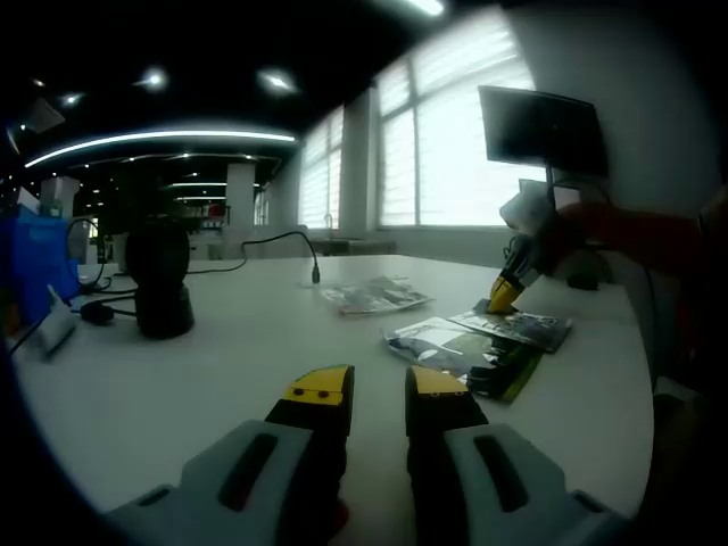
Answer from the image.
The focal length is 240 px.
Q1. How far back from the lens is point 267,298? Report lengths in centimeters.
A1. 41.3 cm

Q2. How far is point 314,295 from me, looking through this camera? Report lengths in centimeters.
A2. 45.2 cm

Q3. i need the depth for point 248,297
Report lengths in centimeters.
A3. 41.2 cm

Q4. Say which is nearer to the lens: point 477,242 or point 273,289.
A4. Point 273,289

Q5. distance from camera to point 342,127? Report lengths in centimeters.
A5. 272.7 cm

